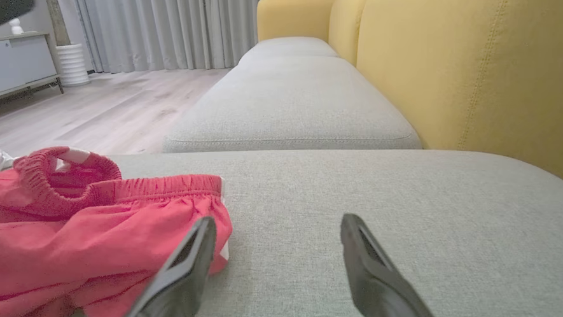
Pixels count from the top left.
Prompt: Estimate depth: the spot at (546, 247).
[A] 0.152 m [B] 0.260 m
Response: B

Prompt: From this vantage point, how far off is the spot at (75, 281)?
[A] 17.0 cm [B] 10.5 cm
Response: A

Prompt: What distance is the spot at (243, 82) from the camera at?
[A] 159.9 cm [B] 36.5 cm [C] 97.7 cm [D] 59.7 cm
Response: C

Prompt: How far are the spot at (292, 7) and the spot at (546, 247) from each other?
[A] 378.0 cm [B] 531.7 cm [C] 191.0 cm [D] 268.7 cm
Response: D

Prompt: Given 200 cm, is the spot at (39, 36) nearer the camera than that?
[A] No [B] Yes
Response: A

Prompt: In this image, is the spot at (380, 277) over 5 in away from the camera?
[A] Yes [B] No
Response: B

